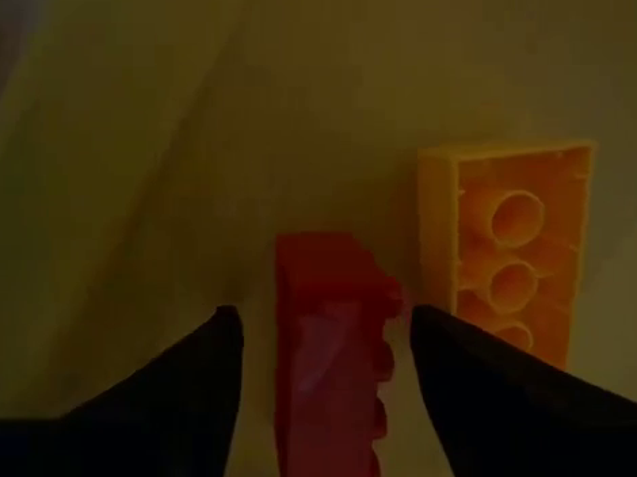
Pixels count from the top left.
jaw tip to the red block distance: 1.1 in
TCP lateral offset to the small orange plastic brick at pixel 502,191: 1.4 in right
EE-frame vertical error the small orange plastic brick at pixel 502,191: 1.4 in up
